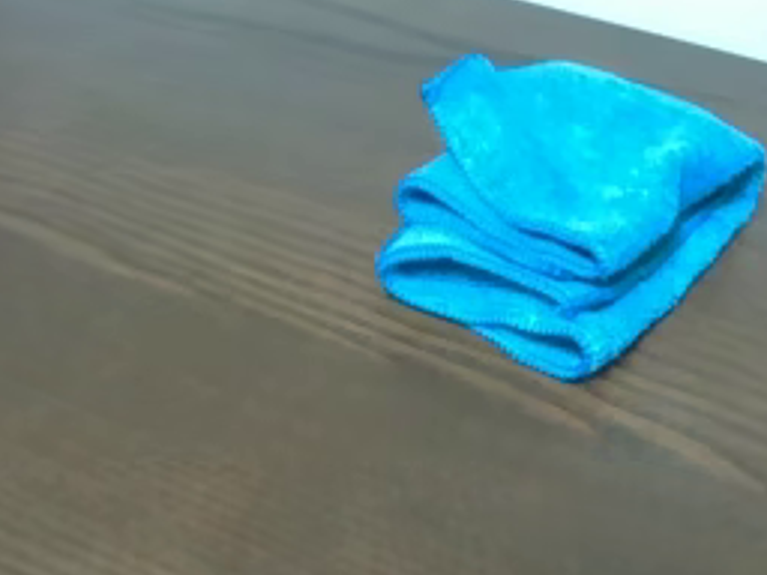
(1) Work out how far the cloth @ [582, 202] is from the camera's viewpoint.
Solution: 37.2 cm
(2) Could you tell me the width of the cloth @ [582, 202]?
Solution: 11.4 cm
